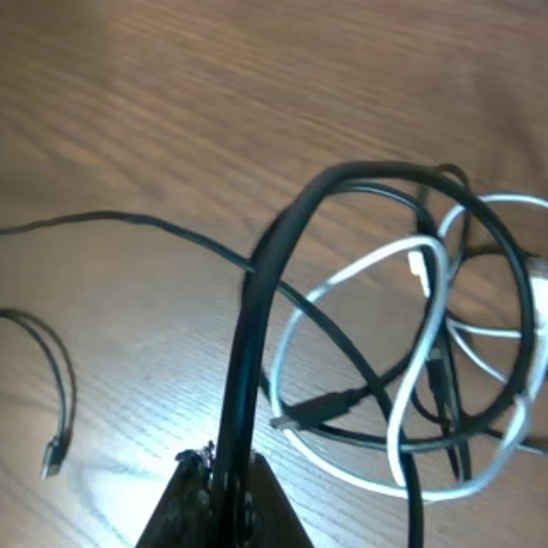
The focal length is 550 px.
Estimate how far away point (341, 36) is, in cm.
37.0
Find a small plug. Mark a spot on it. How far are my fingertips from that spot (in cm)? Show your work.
Where the fingertips would meet: at (209, 506), depth ~ 9.5 cm
Small plug: at (305, 416), depth ~ 37.0 cm
Forward = object depth - fingertip depth = 37.0 - 9.5 = 27.5 cm
Right of the fingertips ~ 6.3 cm
Down from the fingertips ~ 4.1 cm
Distance = sqrt(forward**2 + right**2 + down**2) = sqrt(27.5**2 + 6.3**2 + 4.1**2) = 28.5 cm
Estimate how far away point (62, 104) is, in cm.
43.4
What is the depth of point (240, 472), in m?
0.083
